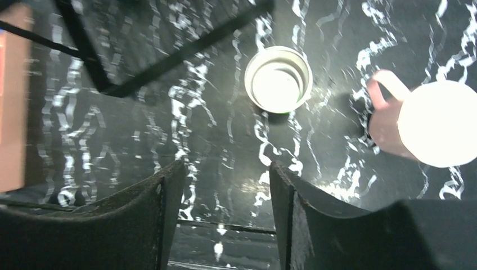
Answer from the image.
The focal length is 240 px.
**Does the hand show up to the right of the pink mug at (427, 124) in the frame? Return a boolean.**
False

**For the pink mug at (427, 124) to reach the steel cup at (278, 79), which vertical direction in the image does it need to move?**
Up

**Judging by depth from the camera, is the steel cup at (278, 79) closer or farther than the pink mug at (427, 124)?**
Farther

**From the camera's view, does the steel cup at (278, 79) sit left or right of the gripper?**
Right

